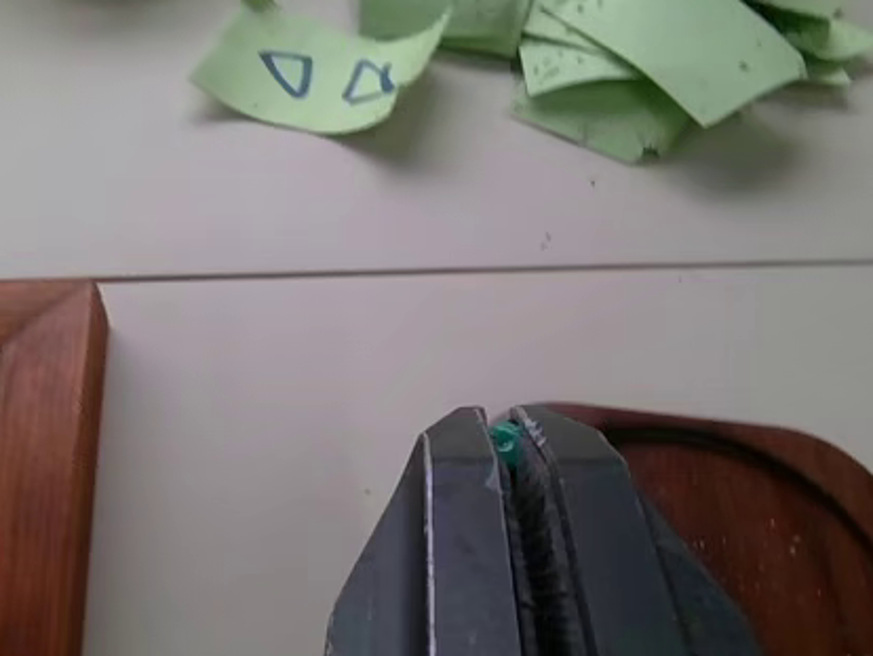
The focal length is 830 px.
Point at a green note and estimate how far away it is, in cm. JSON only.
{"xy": [283, 68], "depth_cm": 25.5}
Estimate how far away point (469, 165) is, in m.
0.239
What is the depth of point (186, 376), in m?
0.188
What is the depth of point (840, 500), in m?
0.166
